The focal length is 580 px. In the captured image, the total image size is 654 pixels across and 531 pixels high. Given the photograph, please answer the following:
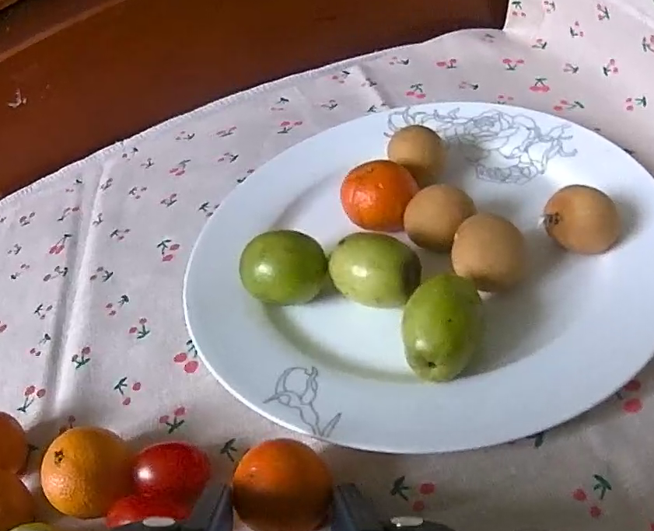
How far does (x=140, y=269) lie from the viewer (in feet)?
0.916

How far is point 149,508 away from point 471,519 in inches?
3.81

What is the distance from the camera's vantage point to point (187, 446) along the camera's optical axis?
0.585ft

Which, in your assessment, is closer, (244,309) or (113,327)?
(244,309)

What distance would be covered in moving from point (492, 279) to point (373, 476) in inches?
3.03

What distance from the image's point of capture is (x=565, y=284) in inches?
7.80

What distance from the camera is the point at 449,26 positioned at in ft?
1.277

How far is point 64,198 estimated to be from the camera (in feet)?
1.199

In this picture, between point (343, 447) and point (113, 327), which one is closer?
point (343, 447)

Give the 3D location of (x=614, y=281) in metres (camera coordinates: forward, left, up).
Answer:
(0.190, -0.103, -0.002)

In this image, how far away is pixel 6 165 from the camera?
15.36 inches

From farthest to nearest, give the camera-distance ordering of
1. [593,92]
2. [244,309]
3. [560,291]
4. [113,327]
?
[593,92], [113,327], [244,309], [560,291]

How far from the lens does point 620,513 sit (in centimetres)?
13.4

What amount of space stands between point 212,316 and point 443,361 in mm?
93

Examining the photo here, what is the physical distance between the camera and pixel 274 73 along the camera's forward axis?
0.393 metres

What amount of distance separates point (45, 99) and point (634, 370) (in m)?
0.390

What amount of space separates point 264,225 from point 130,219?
100mm

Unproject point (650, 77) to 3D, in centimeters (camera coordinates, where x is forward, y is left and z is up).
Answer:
(27.0, -17.6, 10.9)

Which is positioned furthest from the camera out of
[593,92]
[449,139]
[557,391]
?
[593,92]

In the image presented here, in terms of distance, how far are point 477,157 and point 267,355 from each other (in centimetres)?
14.4

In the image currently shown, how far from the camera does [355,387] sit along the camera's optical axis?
18.1 cm

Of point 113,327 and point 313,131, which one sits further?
point 313,131

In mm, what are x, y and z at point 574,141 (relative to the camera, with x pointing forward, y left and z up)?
(250, -115, 61)
